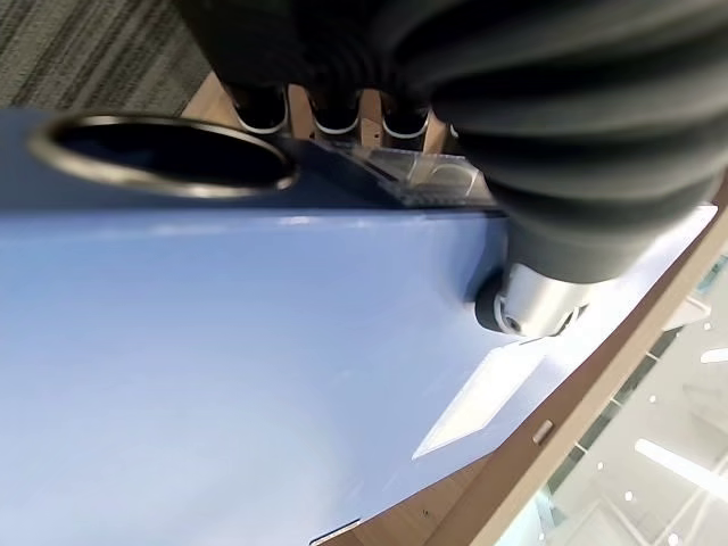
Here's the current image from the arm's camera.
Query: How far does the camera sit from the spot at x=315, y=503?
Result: about 13.2 cm
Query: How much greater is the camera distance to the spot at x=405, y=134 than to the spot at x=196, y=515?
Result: about 3.7 cm
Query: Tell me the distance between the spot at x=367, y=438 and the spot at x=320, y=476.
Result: about 2.0 cm
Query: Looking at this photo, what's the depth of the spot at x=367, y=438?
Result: about 12.0 cm
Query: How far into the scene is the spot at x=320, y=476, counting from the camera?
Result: about 11.9 cm
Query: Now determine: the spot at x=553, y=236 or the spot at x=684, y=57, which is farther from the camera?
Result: the spot at x=553, y=236
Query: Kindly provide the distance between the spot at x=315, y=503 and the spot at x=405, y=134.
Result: about 14.1 cm
